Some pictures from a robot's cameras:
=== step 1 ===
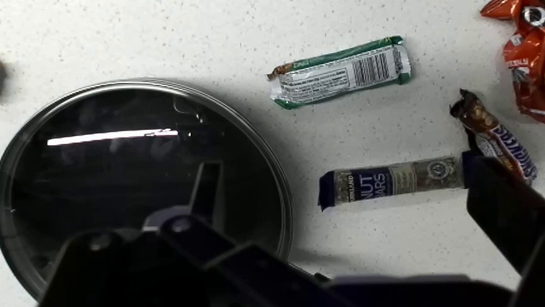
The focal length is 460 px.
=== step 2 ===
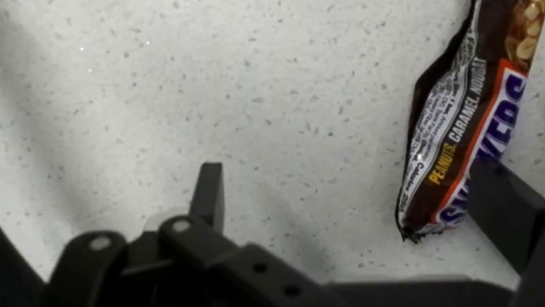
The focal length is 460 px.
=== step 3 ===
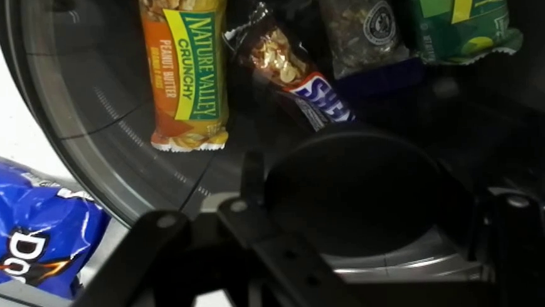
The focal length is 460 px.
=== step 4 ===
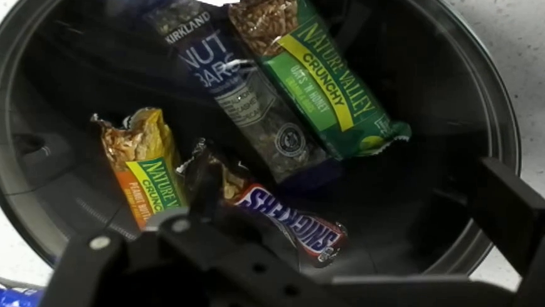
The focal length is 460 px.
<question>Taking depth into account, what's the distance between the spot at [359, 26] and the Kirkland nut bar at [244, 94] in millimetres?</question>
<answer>75 millimeters</answer>
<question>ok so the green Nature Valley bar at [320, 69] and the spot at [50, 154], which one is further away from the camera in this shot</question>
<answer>the spot at [50, 154]</answer>
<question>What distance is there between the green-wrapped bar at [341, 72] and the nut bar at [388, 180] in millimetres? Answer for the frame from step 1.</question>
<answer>124 millimeters</answer>
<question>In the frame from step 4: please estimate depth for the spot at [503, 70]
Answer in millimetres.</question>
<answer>270 millimeters</answer>
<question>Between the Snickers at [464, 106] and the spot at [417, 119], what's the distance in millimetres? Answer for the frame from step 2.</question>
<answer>24 millimeters</answer>
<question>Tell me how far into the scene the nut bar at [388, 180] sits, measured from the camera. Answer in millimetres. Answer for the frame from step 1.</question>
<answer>467 millimeters</answer>
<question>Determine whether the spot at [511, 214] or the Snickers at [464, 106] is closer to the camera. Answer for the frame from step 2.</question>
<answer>the spot at [511, 214]</answer>
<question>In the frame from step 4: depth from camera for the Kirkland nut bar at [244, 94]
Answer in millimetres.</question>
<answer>257 millimeters</answer>
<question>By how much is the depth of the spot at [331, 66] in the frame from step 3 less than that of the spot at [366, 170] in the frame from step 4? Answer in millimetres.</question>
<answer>52 millimeters</answer>
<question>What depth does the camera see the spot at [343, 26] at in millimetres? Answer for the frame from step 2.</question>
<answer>197 millimeters</answer>
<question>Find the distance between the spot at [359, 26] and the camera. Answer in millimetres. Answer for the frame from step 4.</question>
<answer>252 millimeters</answer>
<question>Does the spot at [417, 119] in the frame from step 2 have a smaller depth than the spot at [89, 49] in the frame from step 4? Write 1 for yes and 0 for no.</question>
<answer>1</answer>
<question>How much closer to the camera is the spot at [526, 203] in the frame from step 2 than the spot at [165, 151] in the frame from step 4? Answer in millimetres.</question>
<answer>157 millimeters</answer>
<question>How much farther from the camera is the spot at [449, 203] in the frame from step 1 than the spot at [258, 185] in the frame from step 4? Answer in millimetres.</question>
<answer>210 millimeters</answer>
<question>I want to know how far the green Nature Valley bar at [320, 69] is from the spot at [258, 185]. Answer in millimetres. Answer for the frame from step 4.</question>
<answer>89 millimeters</answer>
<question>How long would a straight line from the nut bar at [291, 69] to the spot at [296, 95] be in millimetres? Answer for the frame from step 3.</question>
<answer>18 millimeters</answer>
